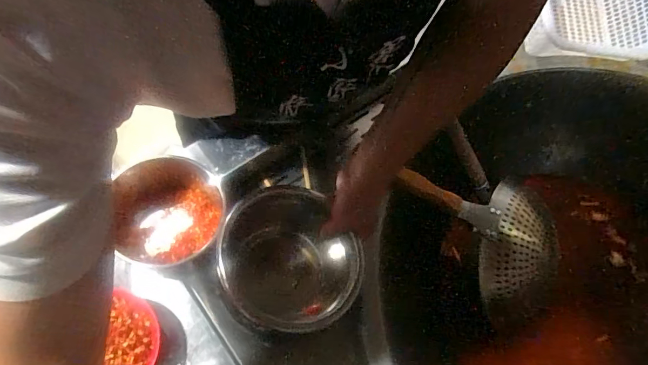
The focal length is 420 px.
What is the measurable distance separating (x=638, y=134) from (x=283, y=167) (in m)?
0.786

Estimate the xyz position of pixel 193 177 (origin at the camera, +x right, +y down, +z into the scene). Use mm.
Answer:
(-196, -7, 627)

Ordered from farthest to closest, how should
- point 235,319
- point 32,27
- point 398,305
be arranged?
1. point 398,305
2. point 235,319
3. point 32,27

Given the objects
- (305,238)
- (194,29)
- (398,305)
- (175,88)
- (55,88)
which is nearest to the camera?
(55,88)

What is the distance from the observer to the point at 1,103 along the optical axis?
0.194 meters

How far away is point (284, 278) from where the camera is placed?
62.0 centimetres

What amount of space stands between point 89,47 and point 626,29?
1.045 metres

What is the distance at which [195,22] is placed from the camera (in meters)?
0.247

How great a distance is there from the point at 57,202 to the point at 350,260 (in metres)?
0.413

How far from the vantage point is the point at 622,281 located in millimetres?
853

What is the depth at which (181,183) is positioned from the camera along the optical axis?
0.625 m

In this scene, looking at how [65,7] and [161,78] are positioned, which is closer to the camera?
[65,7]

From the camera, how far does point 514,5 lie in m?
0.408

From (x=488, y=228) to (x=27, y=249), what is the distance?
64.1cm

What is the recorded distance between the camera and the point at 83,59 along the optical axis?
201mm

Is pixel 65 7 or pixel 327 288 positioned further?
pixel 327 288

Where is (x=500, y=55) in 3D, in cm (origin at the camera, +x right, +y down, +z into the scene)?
(18.1, -13.0, 43.0)

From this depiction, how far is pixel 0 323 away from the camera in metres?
0.269

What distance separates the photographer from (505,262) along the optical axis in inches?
27.46

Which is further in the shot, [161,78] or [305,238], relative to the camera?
[305,238]

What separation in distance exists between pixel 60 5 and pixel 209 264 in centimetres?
46.1

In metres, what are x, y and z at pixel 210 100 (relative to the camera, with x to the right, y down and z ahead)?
(-0.087, -0.063, 0.322)

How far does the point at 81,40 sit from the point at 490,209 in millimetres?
668
